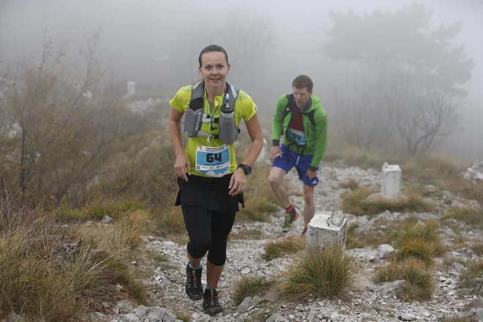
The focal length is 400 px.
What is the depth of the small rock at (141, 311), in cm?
322.5
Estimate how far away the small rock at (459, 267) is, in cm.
442.6
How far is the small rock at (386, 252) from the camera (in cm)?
486.3
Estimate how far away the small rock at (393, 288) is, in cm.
373.2
